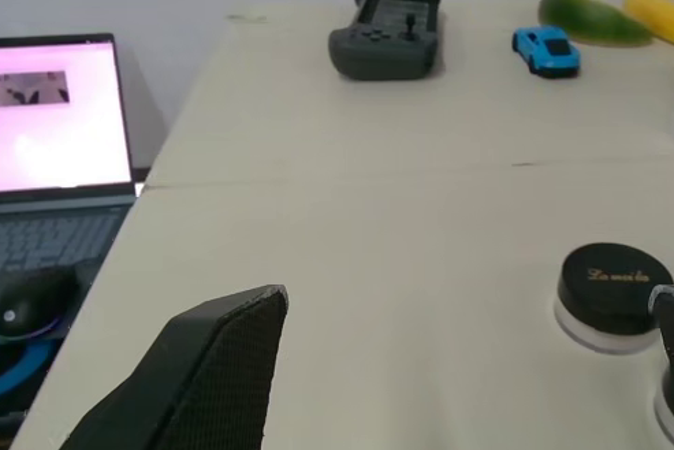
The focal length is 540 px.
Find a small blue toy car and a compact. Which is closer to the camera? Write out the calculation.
Small blue toy car: pixel (546, 47), depth: about 49.0 cm
Compact: pixel (606, 283), depth: about 24.9 cm
Comparison: 24.9 < 49.0
Answer: compact
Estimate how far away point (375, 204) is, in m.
0.34
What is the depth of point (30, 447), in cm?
21.7
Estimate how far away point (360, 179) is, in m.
0.36
